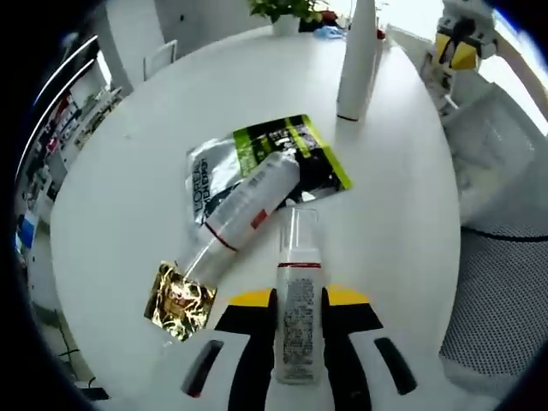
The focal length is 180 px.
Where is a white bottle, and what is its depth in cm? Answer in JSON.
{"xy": [253, 200], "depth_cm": 12.5}
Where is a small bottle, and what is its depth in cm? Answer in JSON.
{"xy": [300, 282], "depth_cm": 10.3}
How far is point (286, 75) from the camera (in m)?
0.280
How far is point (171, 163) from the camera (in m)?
0.189
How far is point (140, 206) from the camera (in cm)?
16.3
